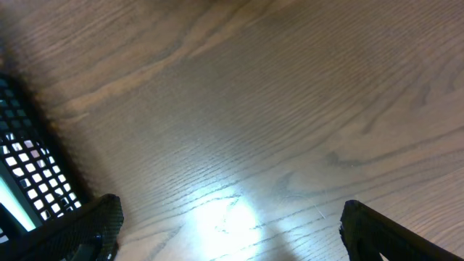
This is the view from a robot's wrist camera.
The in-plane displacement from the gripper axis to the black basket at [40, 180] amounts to 198 millimeters left and 78 millimeters down.
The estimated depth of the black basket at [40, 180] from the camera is 244 millimeters.
